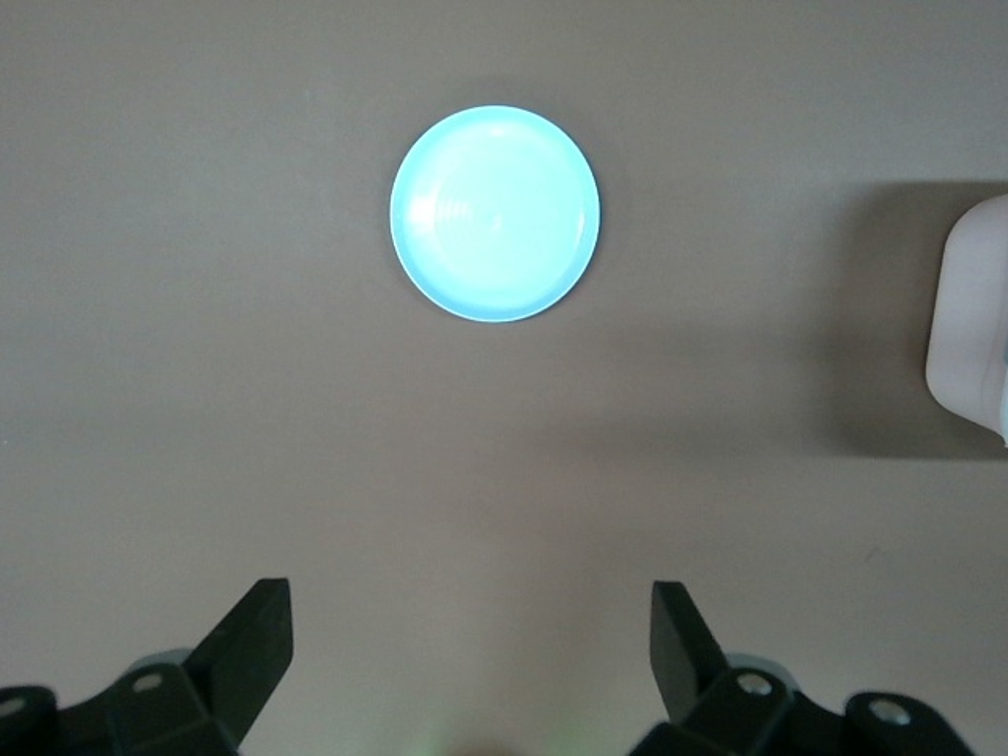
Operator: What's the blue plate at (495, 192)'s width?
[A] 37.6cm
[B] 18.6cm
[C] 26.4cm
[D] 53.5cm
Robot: B
